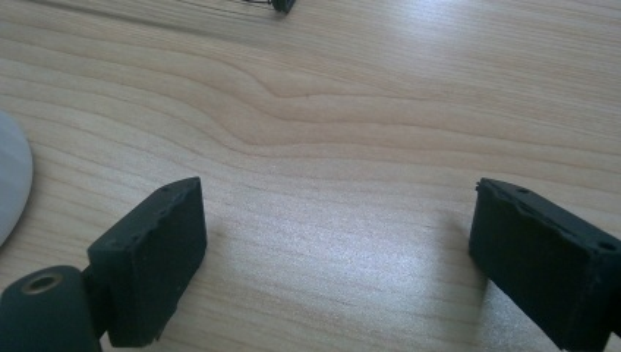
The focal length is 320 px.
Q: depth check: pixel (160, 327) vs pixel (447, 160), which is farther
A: pixel (447, 160)
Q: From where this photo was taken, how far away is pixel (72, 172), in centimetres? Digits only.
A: 11.4
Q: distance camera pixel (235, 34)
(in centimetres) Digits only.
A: 14.8
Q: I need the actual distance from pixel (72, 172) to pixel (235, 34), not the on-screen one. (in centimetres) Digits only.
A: 8.9
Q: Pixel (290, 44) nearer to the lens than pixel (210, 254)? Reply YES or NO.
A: NO.
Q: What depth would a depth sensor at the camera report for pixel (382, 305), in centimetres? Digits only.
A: 9.4
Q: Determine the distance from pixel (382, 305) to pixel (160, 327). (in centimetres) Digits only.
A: 6.0
